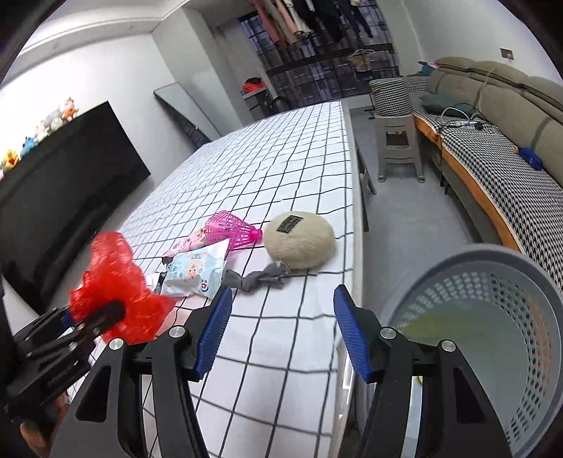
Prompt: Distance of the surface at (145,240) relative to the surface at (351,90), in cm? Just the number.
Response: 385.3

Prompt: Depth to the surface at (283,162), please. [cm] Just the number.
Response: 43.5

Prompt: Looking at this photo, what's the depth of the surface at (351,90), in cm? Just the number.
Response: 290.9

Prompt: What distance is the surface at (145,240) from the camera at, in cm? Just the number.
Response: 44.4

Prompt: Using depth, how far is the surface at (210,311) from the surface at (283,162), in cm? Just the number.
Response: 39.7

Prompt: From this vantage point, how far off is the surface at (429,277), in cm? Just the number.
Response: 18.5

